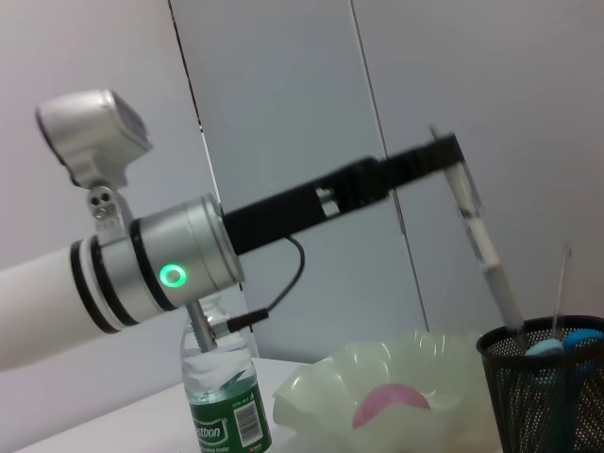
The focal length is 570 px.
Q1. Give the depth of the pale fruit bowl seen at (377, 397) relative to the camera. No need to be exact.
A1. 0.47 m.

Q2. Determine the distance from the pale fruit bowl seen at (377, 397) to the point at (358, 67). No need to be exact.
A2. 0.35 m.

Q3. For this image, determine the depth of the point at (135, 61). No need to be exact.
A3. 0.88 m.

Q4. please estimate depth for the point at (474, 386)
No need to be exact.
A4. 0.53 m.

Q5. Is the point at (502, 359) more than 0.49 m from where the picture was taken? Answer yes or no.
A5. No.

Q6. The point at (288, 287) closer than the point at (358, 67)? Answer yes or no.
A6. No.

